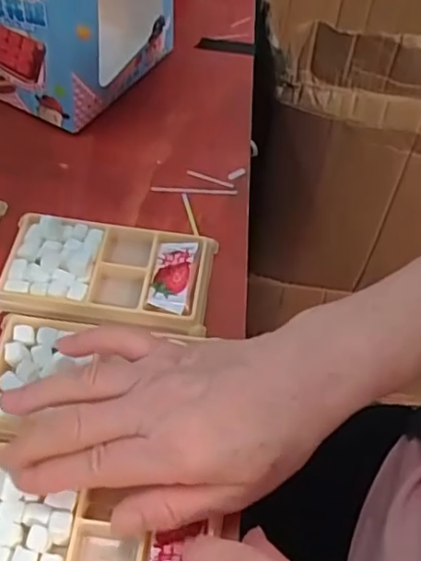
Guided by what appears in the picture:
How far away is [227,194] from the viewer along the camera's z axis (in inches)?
17.99

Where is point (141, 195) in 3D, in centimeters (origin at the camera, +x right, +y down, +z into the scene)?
(-5.2, -6.3, 45.0)

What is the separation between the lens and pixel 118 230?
1.367 ft

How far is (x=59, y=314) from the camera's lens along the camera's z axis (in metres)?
0.376

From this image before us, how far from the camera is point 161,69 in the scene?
1.756ft

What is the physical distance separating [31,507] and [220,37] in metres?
0.453

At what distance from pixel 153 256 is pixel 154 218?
45mm

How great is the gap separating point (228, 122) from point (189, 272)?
17.4cm

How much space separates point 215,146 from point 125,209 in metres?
0.097

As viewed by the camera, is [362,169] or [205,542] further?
[362,169]

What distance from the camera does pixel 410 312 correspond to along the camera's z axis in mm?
312

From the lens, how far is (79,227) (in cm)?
41.0

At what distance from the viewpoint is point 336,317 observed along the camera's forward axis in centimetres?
31.0

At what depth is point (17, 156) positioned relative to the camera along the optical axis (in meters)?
0.450

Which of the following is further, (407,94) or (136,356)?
(407,94)

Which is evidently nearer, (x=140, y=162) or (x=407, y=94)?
(x=140, y=162)

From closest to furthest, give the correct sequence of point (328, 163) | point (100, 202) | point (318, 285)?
point (100, 202), point (328, 163), point (318, 285)

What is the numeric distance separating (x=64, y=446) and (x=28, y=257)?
0.152m

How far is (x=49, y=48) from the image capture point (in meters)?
0.434

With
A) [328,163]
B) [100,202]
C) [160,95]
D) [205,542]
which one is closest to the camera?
[205,542]

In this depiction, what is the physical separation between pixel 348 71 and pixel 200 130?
0.199 metres

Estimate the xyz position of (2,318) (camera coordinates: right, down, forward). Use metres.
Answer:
(-0.132, 0.024, 0.378)

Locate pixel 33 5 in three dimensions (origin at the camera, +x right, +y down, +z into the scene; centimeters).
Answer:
(-12.2, -18.9, 41.4)
